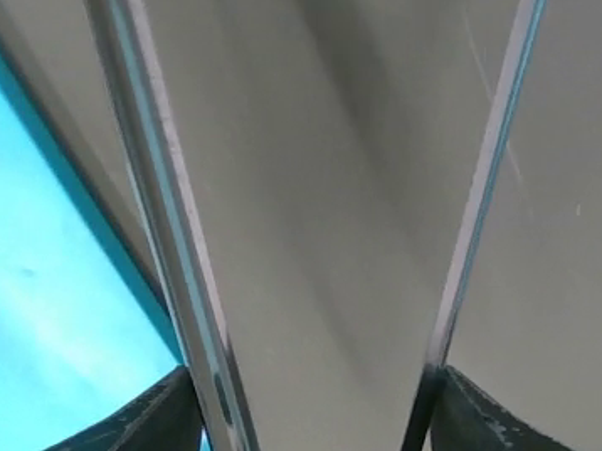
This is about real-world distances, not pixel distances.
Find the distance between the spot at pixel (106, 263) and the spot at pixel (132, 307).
Looks like 1.6 centimeters.
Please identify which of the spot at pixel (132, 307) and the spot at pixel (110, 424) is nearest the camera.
The spot at pixel (110, 424), by the look of it.
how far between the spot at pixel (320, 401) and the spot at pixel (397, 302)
4.5 centimeters
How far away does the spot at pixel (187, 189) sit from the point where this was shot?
Its depth is about 20.0 centimeters.
